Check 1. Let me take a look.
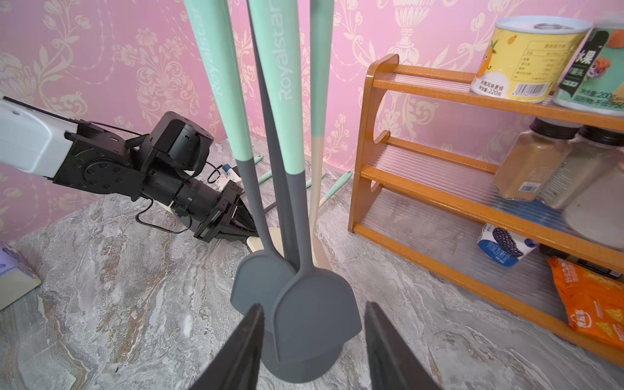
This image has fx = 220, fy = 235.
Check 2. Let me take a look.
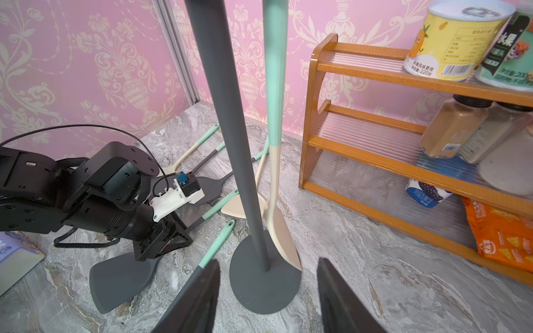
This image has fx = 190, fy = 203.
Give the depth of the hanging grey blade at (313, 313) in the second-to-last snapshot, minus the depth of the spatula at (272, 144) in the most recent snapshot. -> 0.067 m
